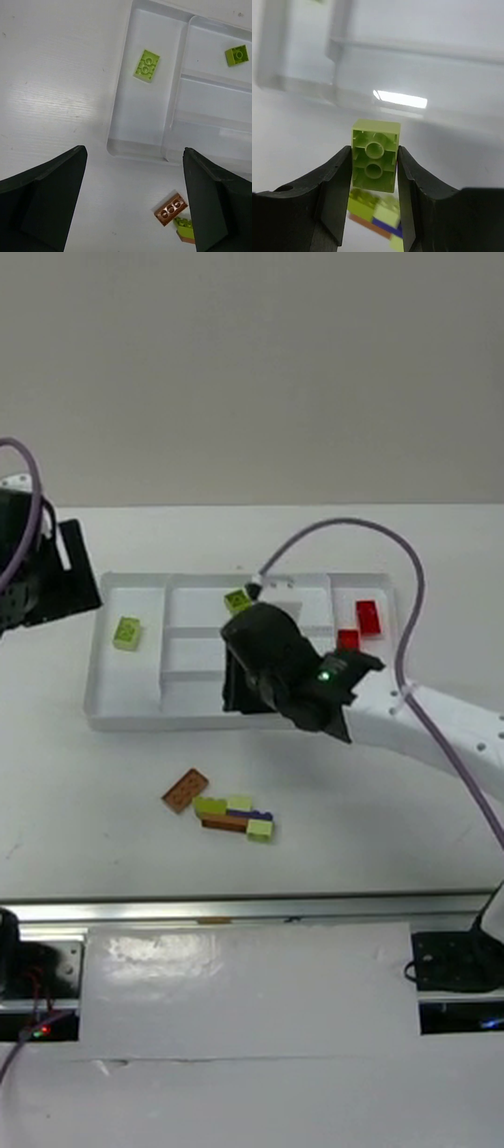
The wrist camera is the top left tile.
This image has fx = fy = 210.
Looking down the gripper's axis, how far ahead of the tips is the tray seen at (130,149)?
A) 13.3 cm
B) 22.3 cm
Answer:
A) 13.3 cm
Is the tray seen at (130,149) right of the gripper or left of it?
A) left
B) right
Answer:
A) left
